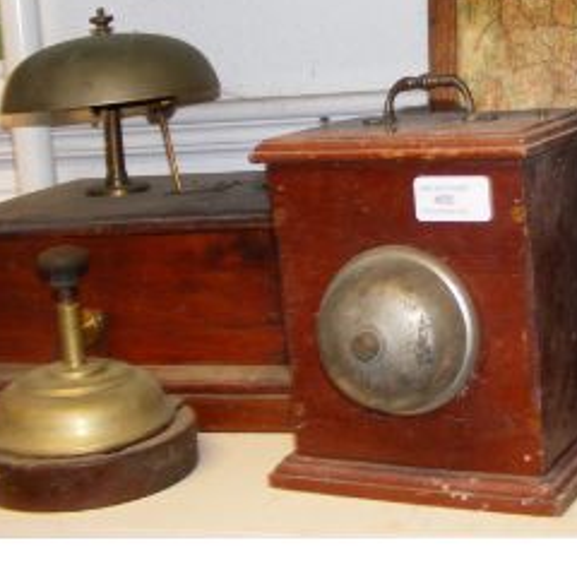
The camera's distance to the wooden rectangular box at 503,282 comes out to 1.092 m.
